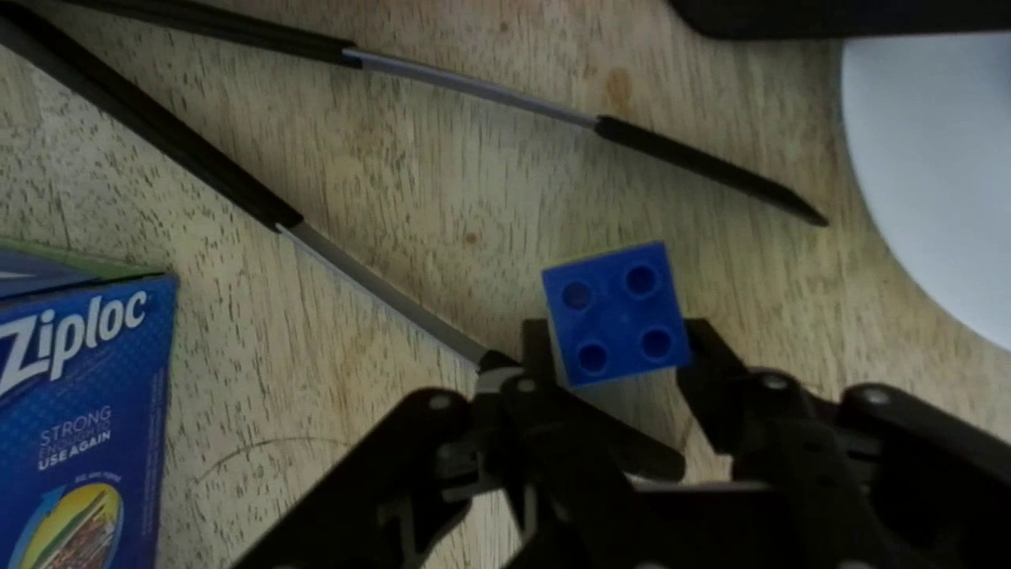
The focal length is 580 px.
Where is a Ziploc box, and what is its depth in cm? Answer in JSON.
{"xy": [88, 427], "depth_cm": 17.3}
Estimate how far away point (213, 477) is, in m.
0.214
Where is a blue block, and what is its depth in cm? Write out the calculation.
Position in the image: (621, 313)
Endpoints: (601, 255), (630, 376)
Apparent size = sqrt((630 - 601)^2 + (376 - 255)^2) = 124 px
True size: about 3.2 cm
Distance from the camera = focal length * true size / apparent size = 580 * 3.2 / 124 = 15.0 cm
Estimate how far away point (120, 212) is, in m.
0.206
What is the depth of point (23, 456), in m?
0.152
